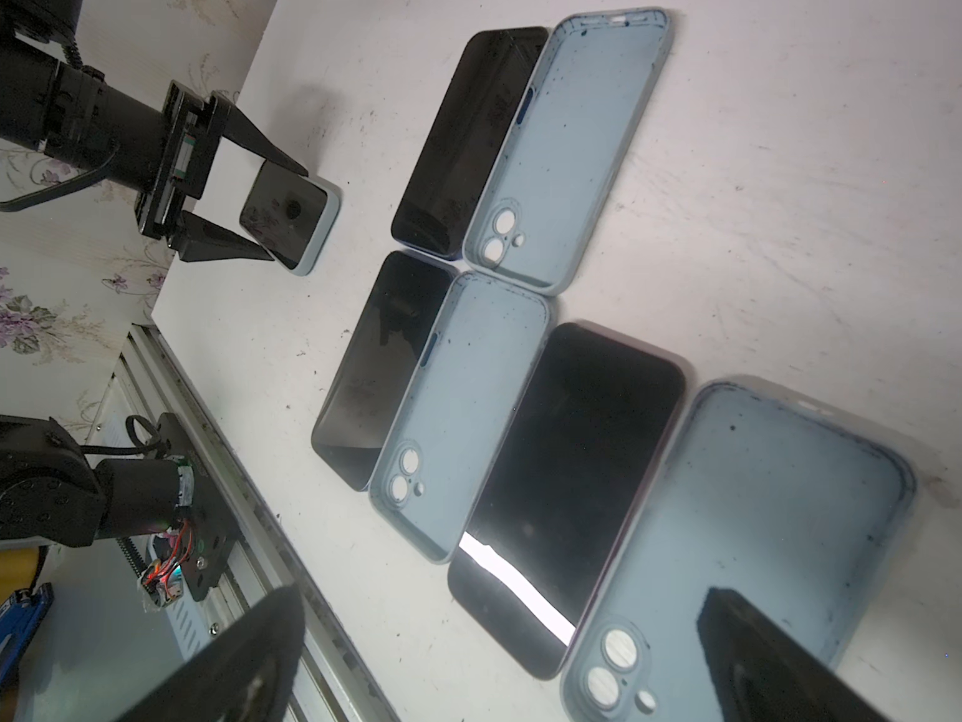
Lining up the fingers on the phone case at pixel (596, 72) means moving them 59 millimeters to the right and 121 millimeters up.
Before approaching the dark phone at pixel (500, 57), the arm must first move 5 millimeters to the right and 135 millimeters up.
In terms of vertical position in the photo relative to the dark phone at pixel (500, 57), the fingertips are further down.
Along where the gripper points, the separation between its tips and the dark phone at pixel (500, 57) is 272 millimeters.
